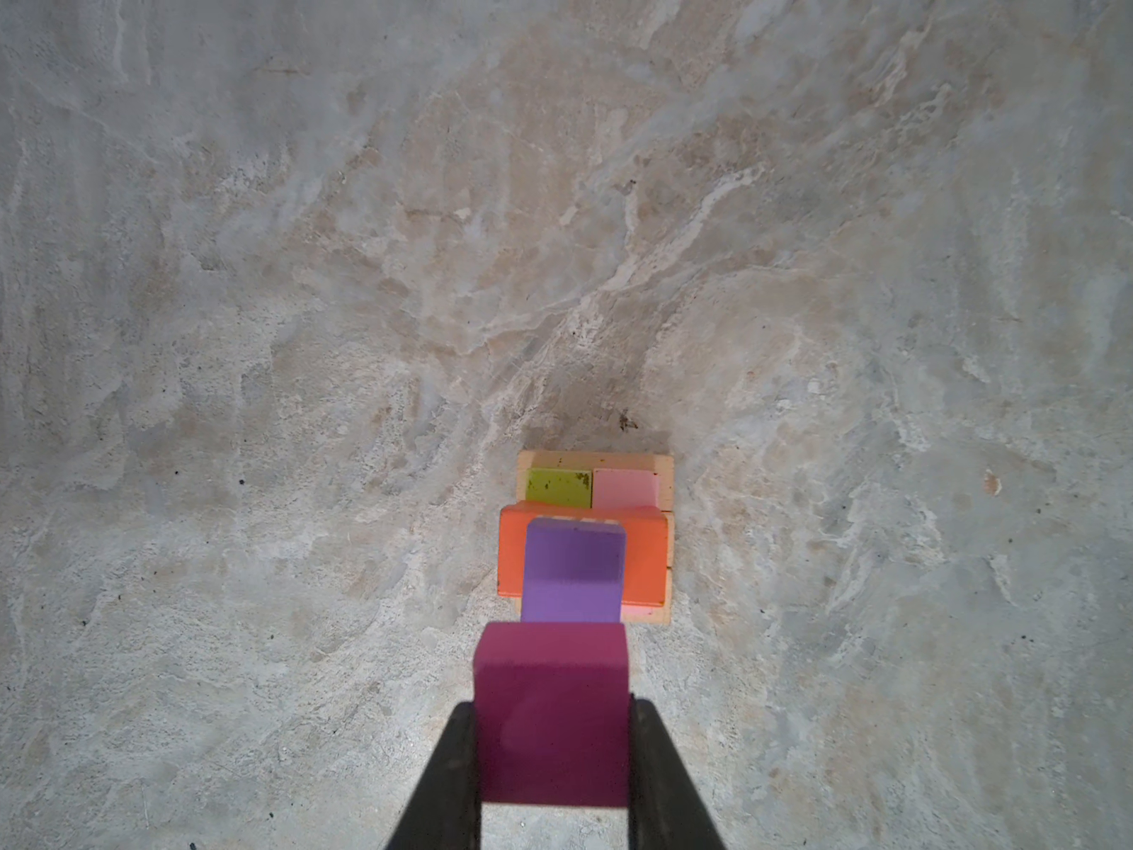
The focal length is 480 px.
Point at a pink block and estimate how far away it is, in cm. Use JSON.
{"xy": [626, 487], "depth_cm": 20.9}
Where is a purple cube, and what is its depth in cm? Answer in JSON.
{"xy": [573, 571], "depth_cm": 14.1}
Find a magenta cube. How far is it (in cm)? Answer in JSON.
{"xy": [554, 677], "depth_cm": 9.0}
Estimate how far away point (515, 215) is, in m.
0.243
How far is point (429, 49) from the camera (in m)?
0.246
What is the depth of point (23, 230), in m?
0.267
